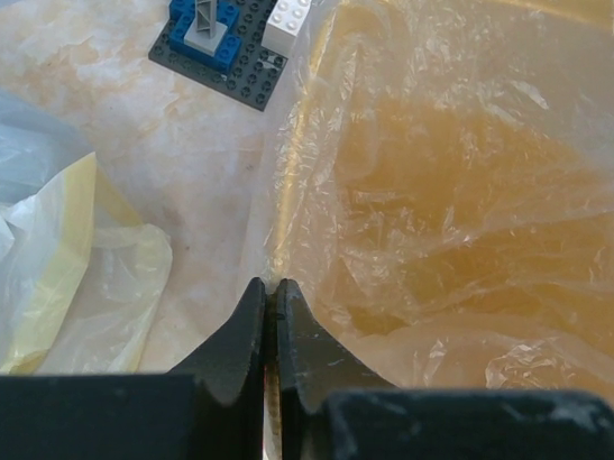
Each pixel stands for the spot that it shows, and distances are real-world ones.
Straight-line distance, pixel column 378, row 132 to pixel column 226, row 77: 30.5 cm.
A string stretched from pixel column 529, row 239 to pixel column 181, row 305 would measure 29.4 cm.
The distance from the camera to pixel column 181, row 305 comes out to 43.0 cm.
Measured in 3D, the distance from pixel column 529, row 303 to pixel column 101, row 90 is 41.5 cm.
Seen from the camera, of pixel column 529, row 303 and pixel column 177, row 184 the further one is pixel column 177, row 184.
